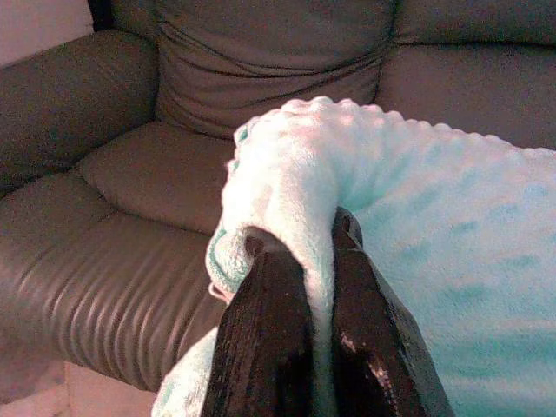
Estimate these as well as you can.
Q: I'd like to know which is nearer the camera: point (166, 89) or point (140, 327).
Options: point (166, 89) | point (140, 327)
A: point (140, 327)
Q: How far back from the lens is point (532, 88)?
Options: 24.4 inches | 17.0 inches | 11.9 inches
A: 24.4 inches
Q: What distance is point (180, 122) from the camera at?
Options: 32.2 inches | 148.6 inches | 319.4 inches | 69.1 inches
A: 32.2 inches
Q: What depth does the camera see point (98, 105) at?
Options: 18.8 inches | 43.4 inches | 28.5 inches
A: 28.5 inches
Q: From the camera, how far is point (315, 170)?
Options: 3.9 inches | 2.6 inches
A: 3.9 inches
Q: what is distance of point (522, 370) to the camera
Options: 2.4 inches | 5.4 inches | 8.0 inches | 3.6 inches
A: 3.6 inches
